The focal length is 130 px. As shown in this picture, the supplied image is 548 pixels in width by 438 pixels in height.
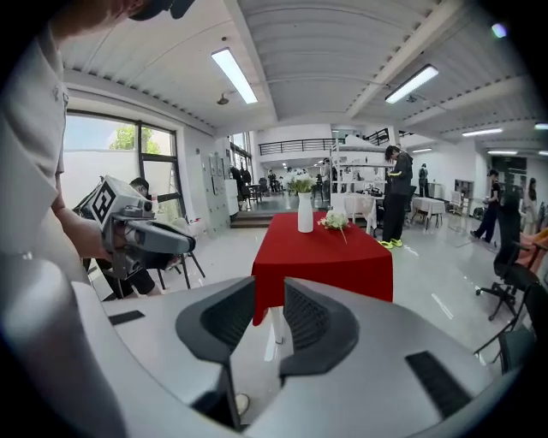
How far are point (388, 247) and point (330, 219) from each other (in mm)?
1807

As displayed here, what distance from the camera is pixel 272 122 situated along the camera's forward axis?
301.8 cm

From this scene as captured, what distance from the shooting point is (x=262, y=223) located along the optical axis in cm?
329.1

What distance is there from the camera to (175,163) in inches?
96.37

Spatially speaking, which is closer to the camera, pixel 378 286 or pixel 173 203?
pixel 378 286

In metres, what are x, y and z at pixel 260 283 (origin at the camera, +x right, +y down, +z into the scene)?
(-0.048, 0.294, 0.518)

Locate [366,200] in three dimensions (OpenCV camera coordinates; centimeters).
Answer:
(164.8, -25.8, 194.8)

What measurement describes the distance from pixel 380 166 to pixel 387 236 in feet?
6.73

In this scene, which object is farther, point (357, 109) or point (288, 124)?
point (288, 124)

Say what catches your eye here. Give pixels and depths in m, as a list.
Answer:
- vase (306, 213): 0.745 m

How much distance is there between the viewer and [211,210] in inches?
108.86

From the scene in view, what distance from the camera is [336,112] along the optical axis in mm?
2685

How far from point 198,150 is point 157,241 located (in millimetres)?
3065

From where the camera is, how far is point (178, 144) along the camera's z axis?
7.735ft

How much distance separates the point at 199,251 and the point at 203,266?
557 millimetres

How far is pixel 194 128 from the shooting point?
2609 millimetres

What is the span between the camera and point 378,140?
5.70 metres

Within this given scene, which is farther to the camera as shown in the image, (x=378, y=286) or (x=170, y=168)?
(x=170, y=168)
